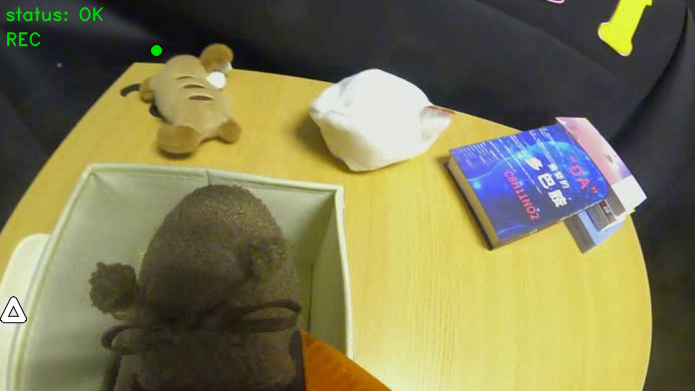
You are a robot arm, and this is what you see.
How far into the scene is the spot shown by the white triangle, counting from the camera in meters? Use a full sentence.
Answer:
The photo places the spot shown by the white triangle at a depth of 0.209 m.
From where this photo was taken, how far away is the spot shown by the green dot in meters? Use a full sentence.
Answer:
The camera's distance to the spot shown by the green dot comes out to 0.588 m.
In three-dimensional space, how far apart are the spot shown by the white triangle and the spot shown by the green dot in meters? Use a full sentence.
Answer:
The vector from the spot shown by the white triangle to the spot shown by the green dot has a length of 0.652 m.
